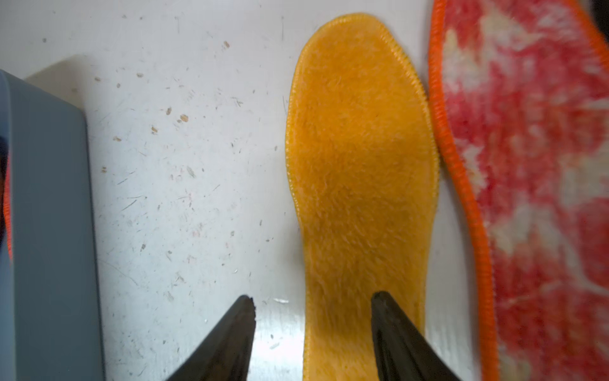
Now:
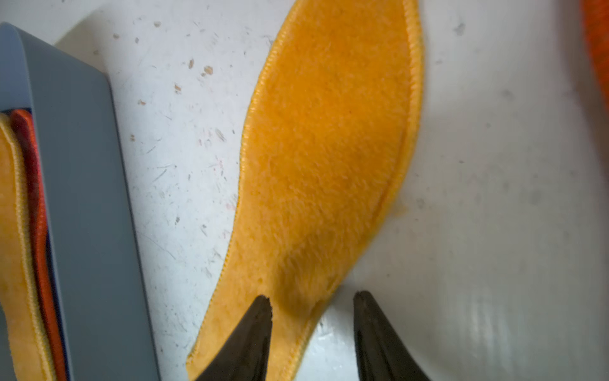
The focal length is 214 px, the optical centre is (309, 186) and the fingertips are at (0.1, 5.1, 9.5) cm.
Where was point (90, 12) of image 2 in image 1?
[73, 55]
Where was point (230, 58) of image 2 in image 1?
[204, 111]
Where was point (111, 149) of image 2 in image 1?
[81, 179]
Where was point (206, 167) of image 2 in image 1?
[176, 199]
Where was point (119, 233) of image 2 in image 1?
[81, 260]
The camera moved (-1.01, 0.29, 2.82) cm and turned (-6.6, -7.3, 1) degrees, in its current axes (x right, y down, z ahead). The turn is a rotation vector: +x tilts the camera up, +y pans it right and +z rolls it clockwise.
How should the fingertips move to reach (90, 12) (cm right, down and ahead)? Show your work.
In image 1: (73, 55)
Lens distortion: small
Corrected for the turn = (73, 55) rotated by (6.6, 7.3, -1) degrees = (110, 42)
Shift in y = 42 − 12 = 30 px
Pixels from centre = 42 − 186 = -144 px
Depth = (focal length × move down − pixels from centre × move ahead) ÷ shift = (214 × 0.29 − (-144) × 2.82) ÷ 30 = (62.06 − (-406.08)) ÷ 30 = 468.14 ÷ 30 = 15.6 cm
Right of the camera ≈ -16.1 cm
Down from the camera ≈ -11.9 cm
Offset = (right, down, depth) − fingertips = (-16.1, -11.9, 15.6) − (0.1, 5.1, 9.5) = (-16.2, -17.0, 6.1) cm
Would closing now pinch that exact spot? no
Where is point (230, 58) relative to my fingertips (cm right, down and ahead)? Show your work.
In image 1: (204, 111)
Lens distortion: small, but non-square pixels can throw off triangulation
Depth by eye ≈ 12.0 cm
Right of the camera ≈ -4.5 cm
Down from the camera ≈ -6.7 cm
Offset = (right, down, depth) − fingertips = (-4.5, -6.7, 12.0) − (0.1, 5.1, 9.5) = (-4.6, -11.8, 2.5) cm
Would closing now pinch that exact spot? no
